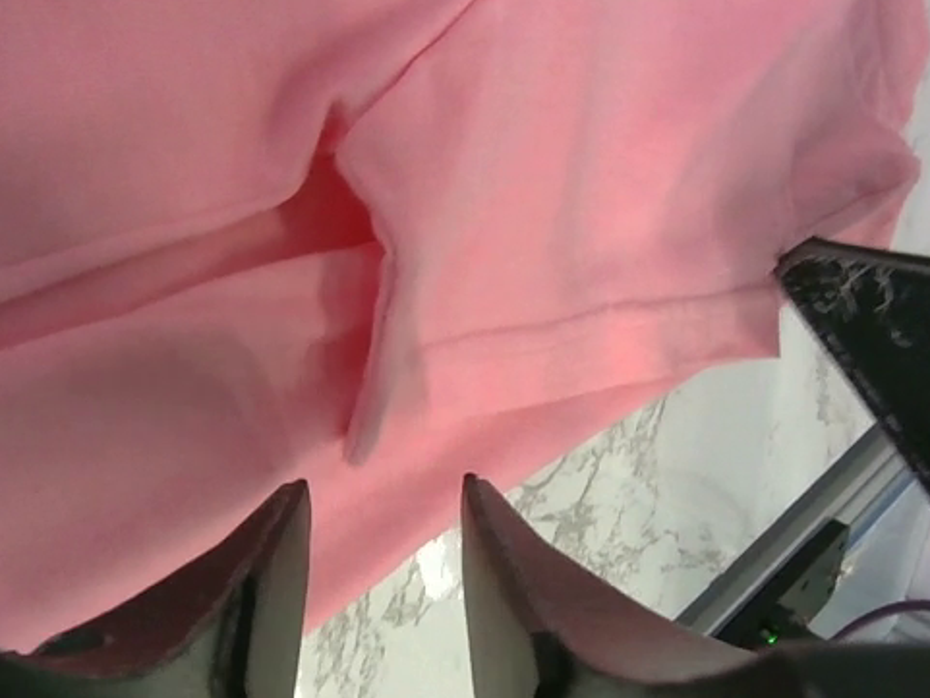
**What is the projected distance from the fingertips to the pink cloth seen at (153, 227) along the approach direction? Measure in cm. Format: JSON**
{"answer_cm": 2.4}

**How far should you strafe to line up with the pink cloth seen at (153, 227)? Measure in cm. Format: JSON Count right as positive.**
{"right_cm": -3.8}

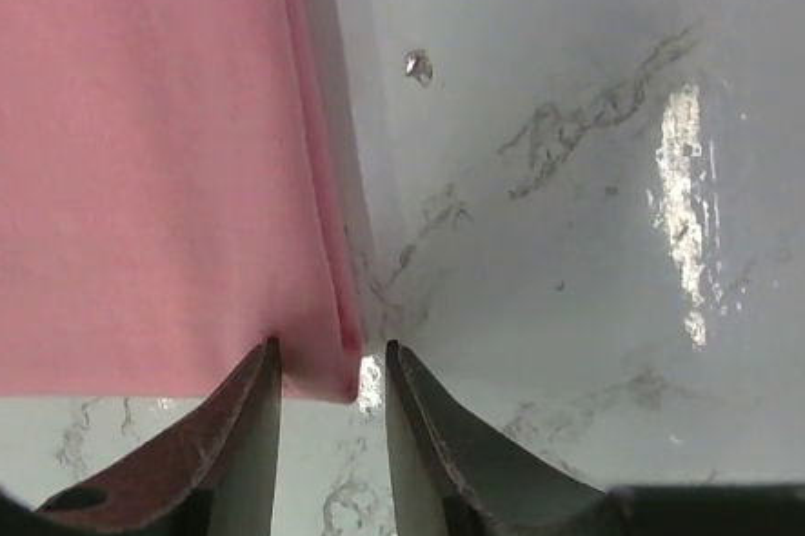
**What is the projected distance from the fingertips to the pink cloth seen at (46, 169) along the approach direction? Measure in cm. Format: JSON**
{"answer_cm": 3.9}

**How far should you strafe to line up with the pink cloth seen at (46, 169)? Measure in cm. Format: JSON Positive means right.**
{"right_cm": -6.4}

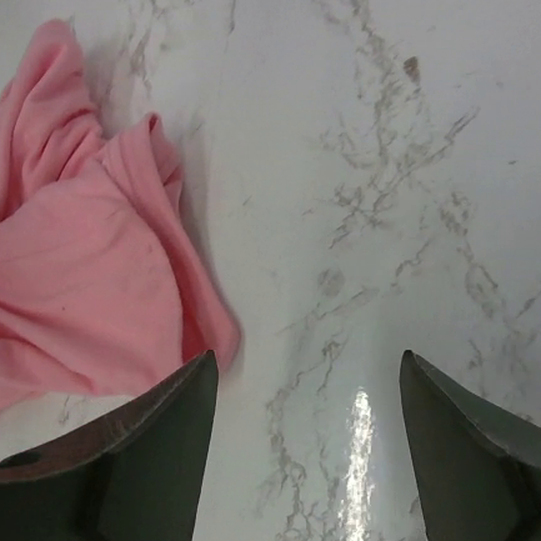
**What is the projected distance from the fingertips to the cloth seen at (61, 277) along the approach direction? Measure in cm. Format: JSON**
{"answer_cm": 9.4}

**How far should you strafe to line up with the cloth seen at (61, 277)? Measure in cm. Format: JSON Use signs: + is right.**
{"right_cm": -12.9}

